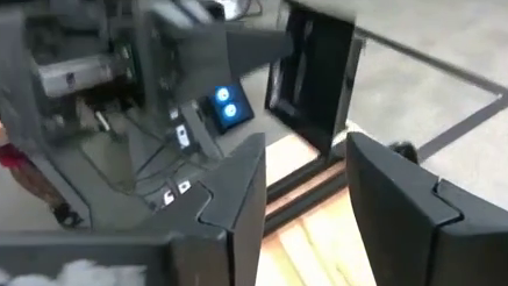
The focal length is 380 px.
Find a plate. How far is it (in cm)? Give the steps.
Position in the image: (314, 85)
Endpoints: (298, 135), (326, 12)
Apparent size = sqrt((326 - 298)^2 + (135 - 12)^2) = 126 px
True size ≈ 6.5 cm
Depth = focal length * true size / apparent size = 380 * 6.5 / 126 = 19.6 cm
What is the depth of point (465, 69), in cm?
218.8
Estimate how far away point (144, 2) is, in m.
0.184
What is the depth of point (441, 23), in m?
2.716
